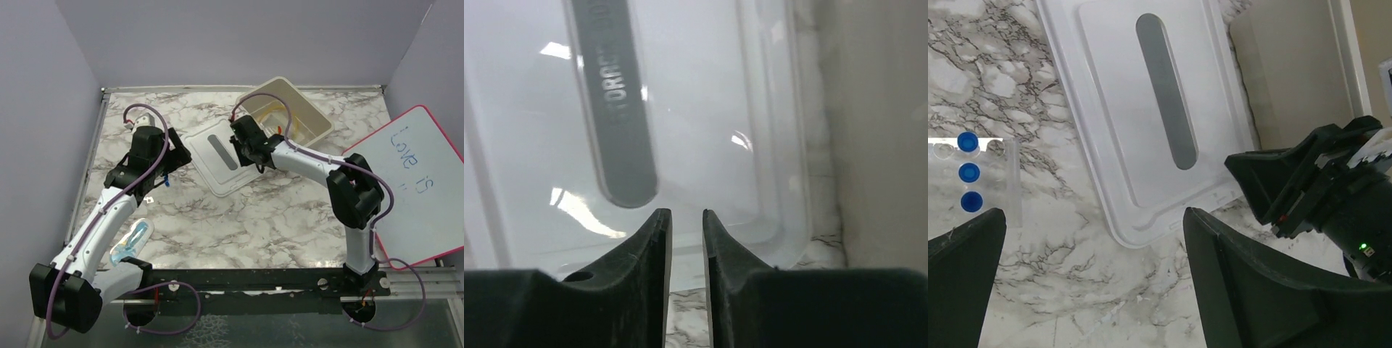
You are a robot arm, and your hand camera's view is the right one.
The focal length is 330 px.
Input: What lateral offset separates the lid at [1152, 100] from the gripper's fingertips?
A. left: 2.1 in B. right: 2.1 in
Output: B. right: 2.1 in
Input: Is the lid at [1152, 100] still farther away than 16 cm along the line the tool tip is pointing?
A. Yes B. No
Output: A. Yes
